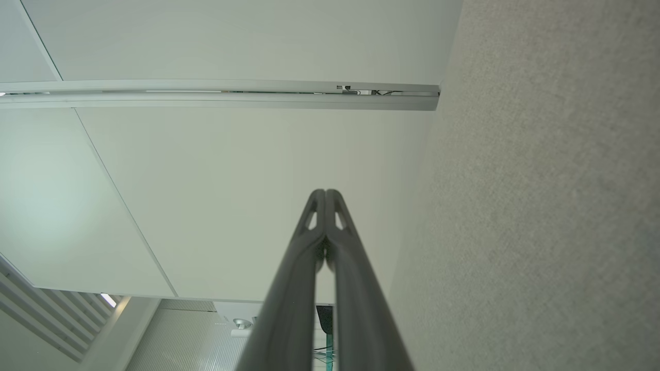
Which is farther away in this picture, the point at [100, 121] or the point at [166, 61]? The point at [100, 121]
Going by depth from the camera, is the point at [390, 147] the nearer one relative to the point at [534, 139]? No
Guess how far the point at [73, 56] is from the lens. Roughly is fine. 640mm
How far is the point at [519, 270] from me, looking through this camera? Roughly is fine. 182mm
From this vantage point, how far off is the point at [427, 284]? Roughly is fine. 355mm
In the actual world, the point at [534, 139] is how far from the point at [100, 121]? Roughly is fine. 1020mm
